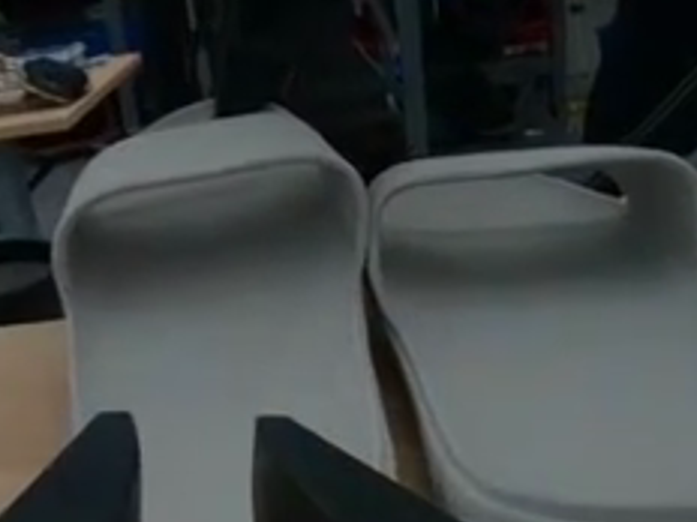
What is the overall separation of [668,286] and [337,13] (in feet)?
0.565

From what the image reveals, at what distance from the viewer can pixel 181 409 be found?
26.9cm

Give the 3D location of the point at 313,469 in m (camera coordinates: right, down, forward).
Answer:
(-0.003, 0.019, 0.089)

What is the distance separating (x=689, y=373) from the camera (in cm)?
25.7

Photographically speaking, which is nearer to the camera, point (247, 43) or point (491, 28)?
point (247, 43)

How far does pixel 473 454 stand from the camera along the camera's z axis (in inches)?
9.06

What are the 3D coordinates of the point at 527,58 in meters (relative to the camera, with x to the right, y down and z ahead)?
(0.598, -0.714, 3.717)

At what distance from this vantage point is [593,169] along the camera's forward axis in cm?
31.8

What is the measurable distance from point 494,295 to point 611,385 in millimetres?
61

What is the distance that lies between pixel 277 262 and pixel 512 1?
3.566 meters

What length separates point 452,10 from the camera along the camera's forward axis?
363.6cm

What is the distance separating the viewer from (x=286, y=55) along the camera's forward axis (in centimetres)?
40.1

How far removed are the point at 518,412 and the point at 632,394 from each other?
26 millimetres

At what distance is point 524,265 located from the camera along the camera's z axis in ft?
1.068

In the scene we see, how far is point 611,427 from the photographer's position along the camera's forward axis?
0.237m

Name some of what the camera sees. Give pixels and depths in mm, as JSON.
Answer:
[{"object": "grey slides", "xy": [584, 352], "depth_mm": 272}]

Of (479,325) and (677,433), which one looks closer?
(677,433)

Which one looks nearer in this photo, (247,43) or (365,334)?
(365,334)
